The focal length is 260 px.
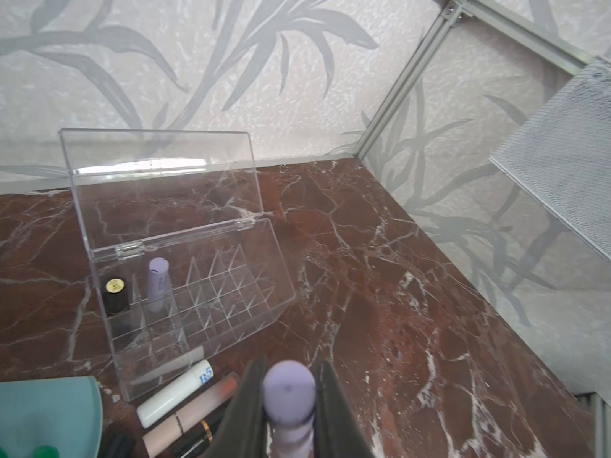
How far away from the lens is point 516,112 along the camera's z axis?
0.56 meters

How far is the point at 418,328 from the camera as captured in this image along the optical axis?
1.508ft

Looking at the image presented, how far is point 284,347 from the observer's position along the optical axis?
0.33 m

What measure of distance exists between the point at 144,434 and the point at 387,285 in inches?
15.91

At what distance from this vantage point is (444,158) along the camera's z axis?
0.67m

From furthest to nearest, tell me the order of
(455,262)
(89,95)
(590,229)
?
(455,262) → (590,229) → (89,95)

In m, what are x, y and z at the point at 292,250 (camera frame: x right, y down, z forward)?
(-0.023, 0.035, 0.435)

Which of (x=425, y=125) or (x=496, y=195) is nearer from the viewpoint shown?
(x=496, y=195)

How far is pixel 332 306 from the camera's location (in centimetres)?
40.2

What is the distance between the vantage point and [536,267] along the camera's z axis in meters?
0.60

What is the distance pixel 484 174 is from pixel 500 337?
0.33 meters

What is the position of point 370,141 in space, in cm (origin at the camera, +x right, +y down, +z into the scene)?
(19.1, -24.3, 77.9)

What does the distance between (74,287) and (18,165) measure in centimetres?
18.5

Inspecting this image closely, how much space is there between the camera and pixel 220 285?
13.13 inches

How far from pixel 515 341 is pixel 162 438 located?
0.66m

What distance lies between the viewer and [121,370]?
23.9 cm

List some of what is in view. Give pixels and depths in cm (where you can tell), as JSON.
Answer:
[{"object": "open lid", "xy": [162, 170]}, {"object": "organizer", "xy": [281, 277]}, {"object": "lilac lipstick", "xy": [289, 401], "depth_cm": 7.6}, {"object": "black lipstick", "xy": [114, 295], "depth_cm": 20.7}]

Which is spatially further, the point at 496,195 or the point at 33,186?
the point at 496,195
